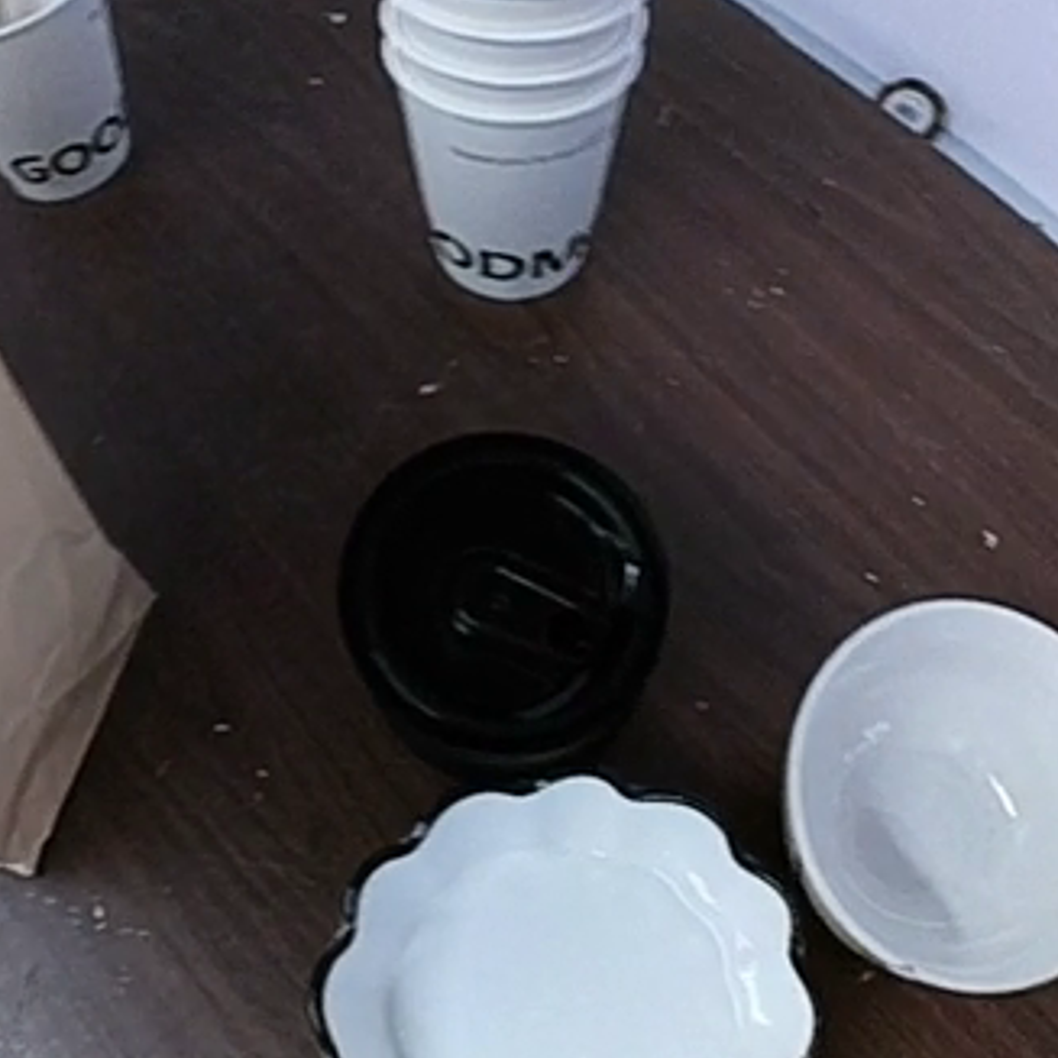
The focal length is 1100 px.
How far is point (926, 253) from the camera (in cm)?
44.9
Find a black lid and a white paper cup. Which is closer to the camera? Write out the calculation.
Black lid: at (503, 571), depth ≈ 31.1 cm
White paper cup: at (33, 85), depth ≈ 39.9 cm
Compare the depths: 31.1 < 39.9
Answer: black lid
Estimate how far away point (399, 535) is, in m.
0.30
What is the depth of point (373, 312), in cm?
43.5
